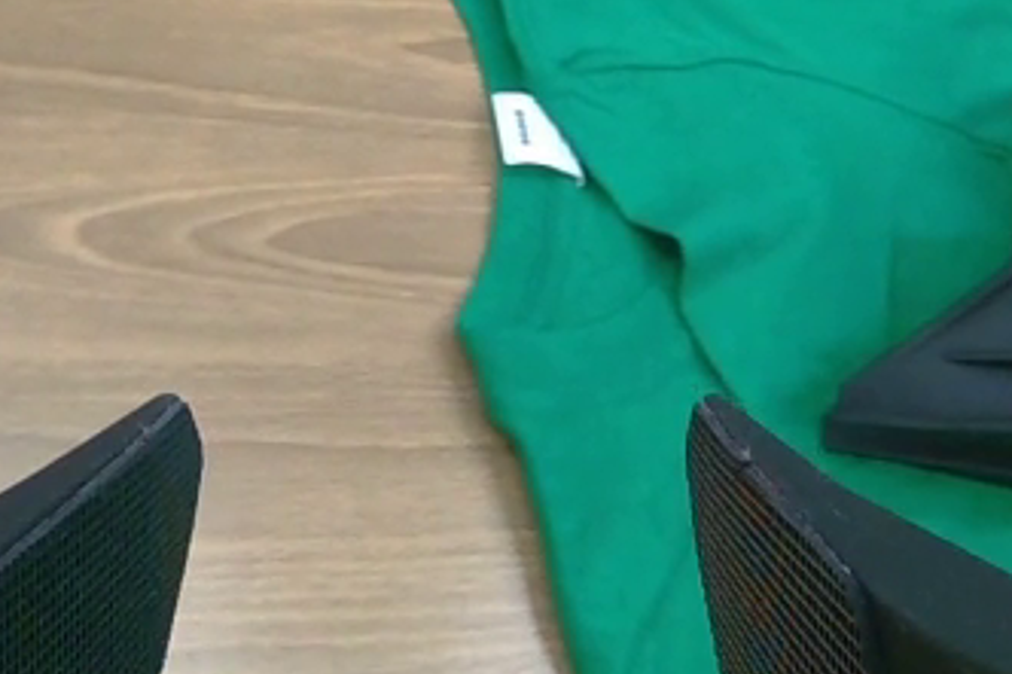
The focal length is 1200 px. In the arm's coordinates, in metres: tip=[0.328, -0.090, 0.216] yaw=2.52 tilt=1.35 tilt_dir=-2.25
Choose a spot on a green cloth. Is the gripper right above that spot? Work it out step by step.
Green cloth: pixel (787, 93)
Going straight down, the gripper lands at: (288, 667)
Error right in the image ≈ 0.166 m
Error up in the image ≈ 0.205 m
Image right, in the arm's axes = (cos(yaw), sin(yaw)) = (cos(2.52), sin(2.52)) = (-0.813, 0.582)
Image up, in the arm's axes = (-sin(yaw), cos(yaw)) = (-0.582, -0.813)
Move = error right × image right + error up × image up = 0.166 × (-0.813, 0.582) + 0.205 × (-0.582, -0.813) = (-0.254, -0.070) m
Target = tip + move = (0.328, -0.090) + (-0.254, -0.070) = (0.074, -0.160) m
Length of the move = √((-0.254)² + (-0.070)²) = 0.263 m
Lined up (within 0.02 m)? 0.263 ≥ 0.02, so no
